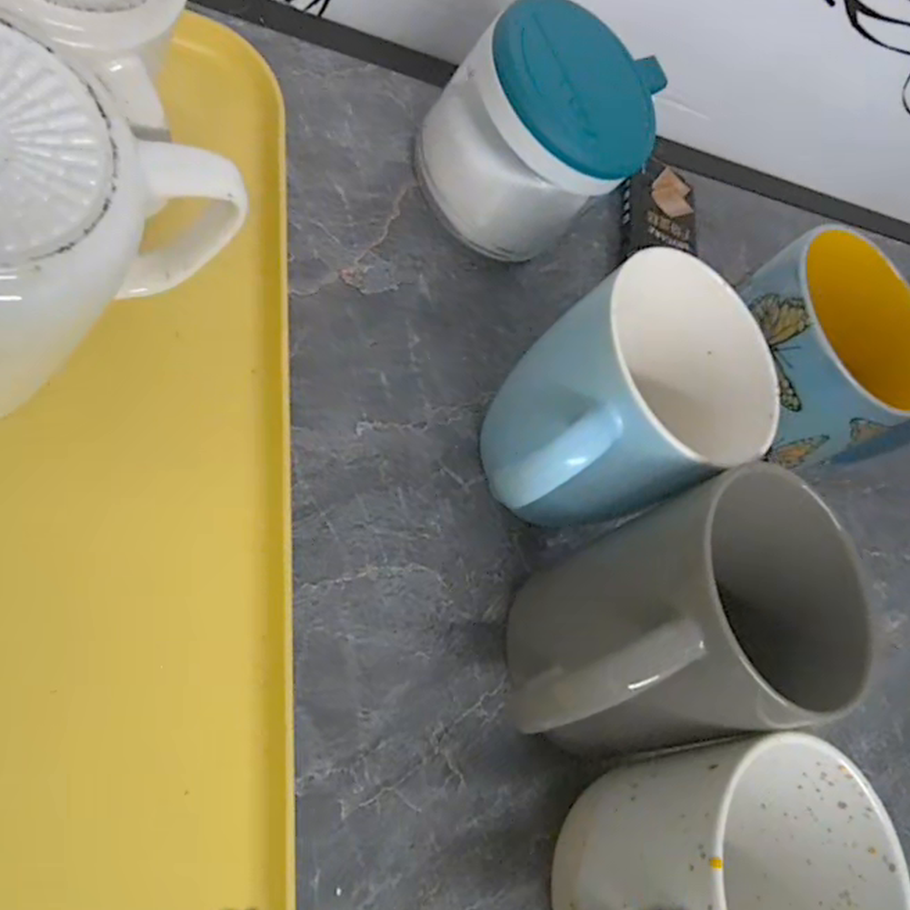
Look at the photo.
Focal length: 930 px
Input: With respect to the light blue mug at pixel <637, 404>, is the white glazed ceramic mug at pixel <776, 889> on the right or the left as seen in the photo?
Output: Right.
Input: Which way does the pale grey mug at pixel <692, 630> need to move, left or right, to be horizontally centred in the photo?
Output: Left.
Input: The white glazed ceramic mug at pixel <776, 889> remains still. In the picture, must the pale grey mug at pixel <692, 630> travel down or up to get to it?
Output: Down.
